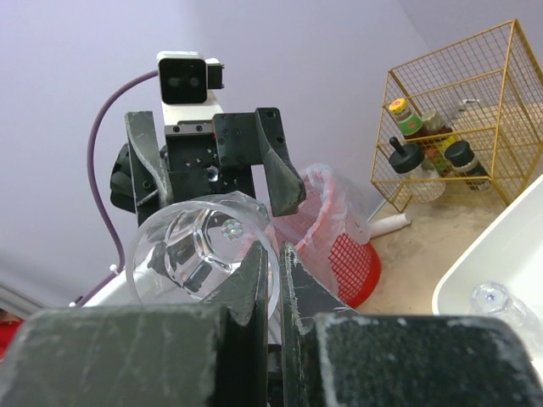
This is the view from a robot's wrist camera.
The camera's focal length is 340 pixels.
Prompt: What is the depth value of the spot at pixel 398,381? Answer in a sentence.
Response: The distance from the camera to the spot at pixel 398,381 is 3.0 centimeters.

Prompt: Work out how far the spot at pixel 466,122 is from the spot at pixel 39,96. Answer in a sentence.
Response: The spot at pixel 466,122 and the spot at pixel 39,96 sit about 92.3 centimeters from each other.

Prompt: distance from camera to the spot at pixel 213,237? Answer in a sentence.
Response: The spot at pixel 213,237 lies at roughly 19.0 centimeters from the camera.

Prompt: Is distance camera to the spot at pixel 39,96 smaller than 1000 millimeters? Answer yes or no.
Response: Yes.

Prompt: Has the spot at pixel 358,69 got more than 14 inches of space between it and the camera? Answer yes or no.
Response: Yes.

